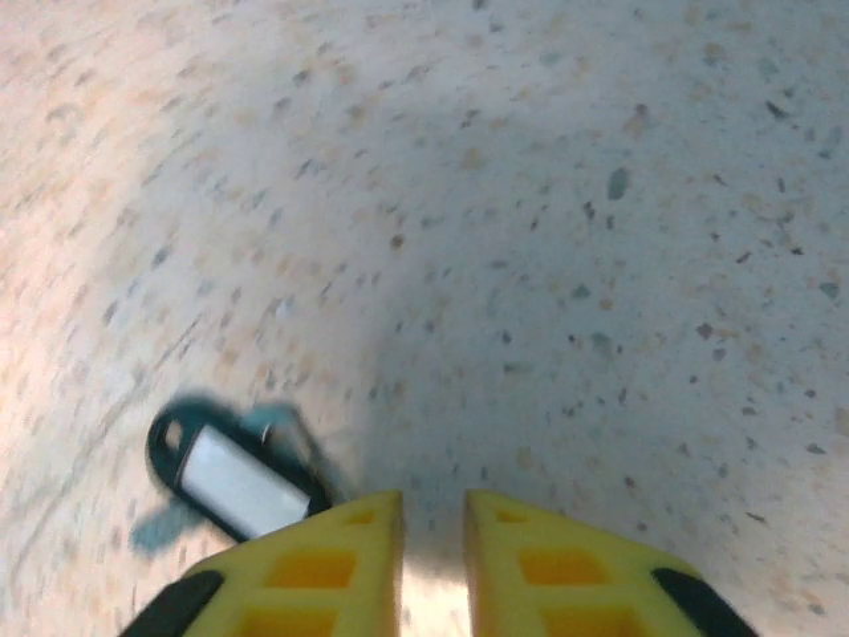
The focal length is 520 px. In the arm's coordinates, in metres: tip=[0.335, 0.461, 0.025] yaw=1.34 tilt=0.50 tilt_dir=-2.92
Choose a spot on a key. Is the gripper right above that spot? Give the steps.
Key: at (232, 481)
Going straight down, the gripper lands at: (444, 500)
Gap right in the picture: about -0.047 m
Gap up in the picture: about 0.001 m
Picture right, in the arm's axes = (cos(yaw), sin(yaw)) = (cos(1.34), sin(1.34)) = (0.229, 0.973)
Picture up, in the arm's axes = (-sin(yaw), cos(yaw)) = (-0.973, 0.229)
Move = gap right * picture right + gap up * picture up = -0.047 * (0.229, 0.973) + 0.001 * (-0.973, 0.229) = (-0.012, -0.046) m
Goal = tip + move = (0.335, 0.461) + (-0.012, -0.046) = (0.323, 0.415) m
Length of the move = sqrt((-0.012)^2 + (-0.046)^2) = 0.048 m
Lined up (within 0.02 m)? 0.048 >= 0.02, so no
